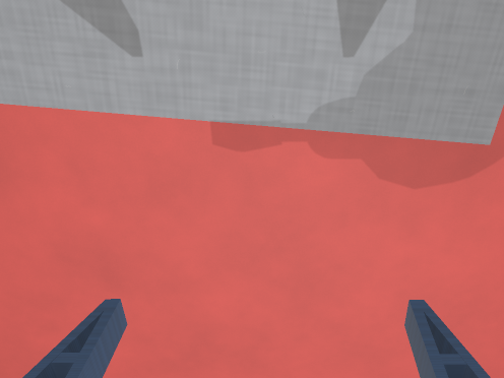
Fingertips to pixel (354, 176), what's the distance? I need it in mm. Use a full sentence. The distance from the fingertips to pixel (354, 176) is 137 millimeters.
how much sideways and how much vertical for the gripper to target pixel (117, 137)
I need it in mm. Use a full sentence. Aligning the claw with pixel (117, 137) in the end effector's frame takes 98 millimeters left and 11 millimeters up.
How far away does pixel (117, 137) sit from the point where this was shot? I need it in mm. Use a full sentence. Pixel (117, 137) sits 239 millimeters from the camera.
